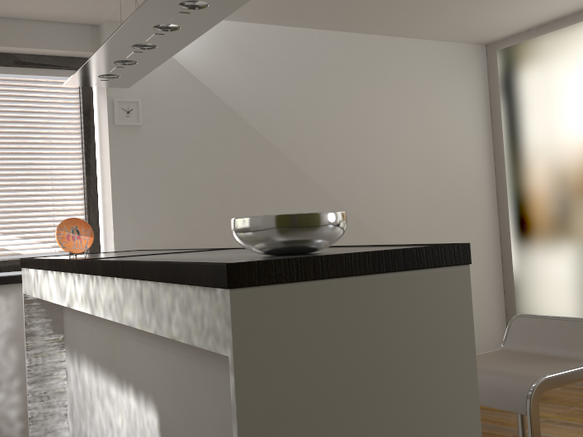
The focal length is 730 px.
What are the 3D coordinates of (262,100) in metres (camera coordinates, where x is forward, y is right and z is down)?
(5.44, -0.21, -0.88)

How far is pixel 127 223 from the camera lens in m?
4.93

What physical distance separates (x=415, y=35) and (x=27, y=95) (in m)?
3.07

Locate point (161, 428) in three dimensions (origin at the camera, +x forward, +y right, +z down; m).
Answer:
(2.67, -0.47, 0.75)

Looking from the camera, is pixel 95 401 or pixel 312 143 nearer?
pixel 95 401

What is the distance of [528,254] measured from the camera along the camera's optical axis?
6.15 meters

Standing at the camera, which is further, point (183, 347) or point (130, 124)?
point (130, 124)

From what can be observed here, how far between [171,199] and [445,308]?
11.6ft

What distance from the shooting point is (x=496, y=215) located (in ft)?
21.2

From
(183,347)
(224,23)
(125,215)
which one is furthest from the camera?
(224,23)

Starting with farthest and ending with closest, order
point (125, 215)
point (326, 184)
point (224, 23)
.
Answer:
1. point (326, 184)
2. point (224, 23)
3. point (125, 215)

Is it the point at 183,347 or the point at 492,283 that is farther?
the point at 492,283

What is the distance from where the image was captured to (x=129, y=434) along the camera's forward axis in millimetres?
3057

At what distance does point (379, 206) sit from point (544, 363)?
3709 mm

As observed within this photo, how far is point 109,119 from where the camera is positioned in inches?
193

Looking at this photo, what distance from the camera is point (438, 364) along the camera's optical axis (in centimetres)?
177

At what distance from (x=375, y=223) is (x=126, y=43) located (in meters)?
3.29

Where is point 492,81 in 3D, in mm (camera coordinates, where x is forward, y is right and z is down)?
(6449, 1804, -1230)

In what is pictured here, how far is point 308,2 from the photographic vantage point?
197 inches

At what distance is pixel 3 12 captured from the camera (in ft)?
15.2

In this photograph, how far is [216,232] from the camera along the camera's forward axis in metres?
5.22

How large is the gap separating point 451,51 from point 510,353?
4.39 meters

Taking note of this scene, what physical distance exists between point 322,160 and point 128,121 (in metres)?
1.52
